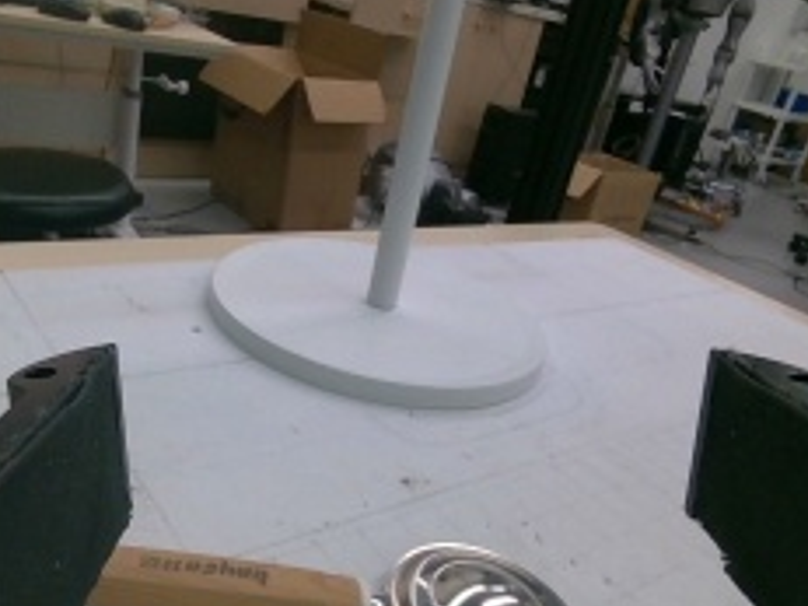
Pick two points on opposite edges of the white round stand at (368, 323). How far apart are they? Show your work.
Actual size ≈ 19.8 cm
Edge pixels: (213, 277), (535, 374)
Size in pixels = sqrt((535 - 213)^2 + (374 - 277)^2) = 336 px
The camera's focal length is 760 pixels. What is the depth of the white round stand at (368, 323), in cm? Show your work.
Depth = focal length * actual size / size in pixels = 760 * 19.8 / 336 = 44.8 cm
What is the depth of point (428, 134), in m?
0.42
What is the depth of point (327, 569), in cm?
27.6
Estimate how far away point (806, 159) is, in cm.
441.2
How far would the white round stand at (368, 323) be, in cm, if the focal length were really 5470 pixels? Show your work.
Depth = focal length * actual size / size in pixels = 5470 * 19.8 / 336 = 322.3 cm
